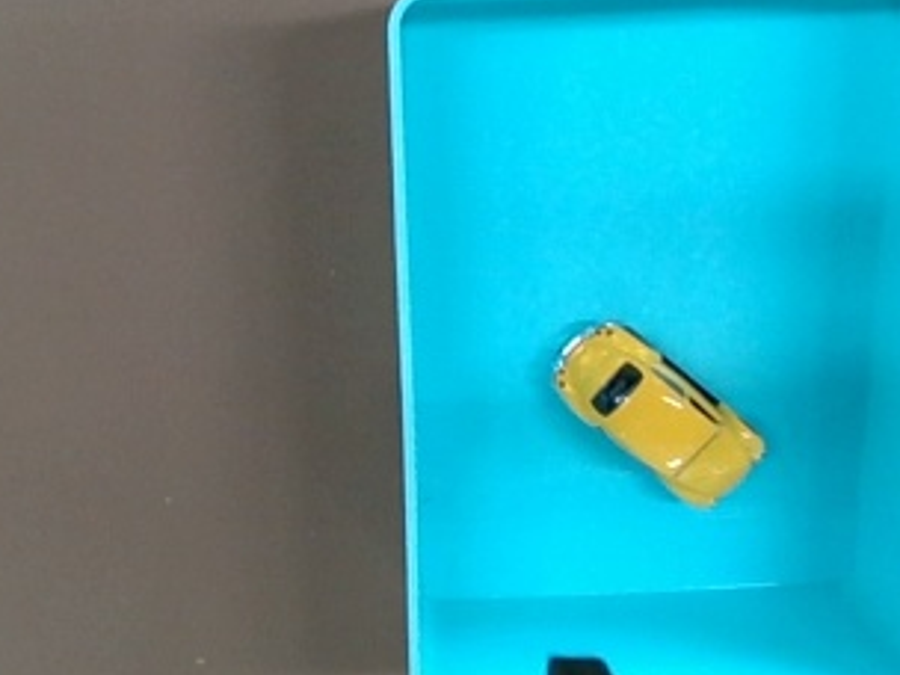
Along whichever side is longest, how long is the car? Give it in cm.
10.1 cm
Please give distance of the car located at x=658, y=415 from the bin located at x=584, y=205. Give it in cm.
10.1 cm
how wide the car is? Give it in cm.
4.4 cm
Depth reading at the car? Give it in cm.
51.5 cm
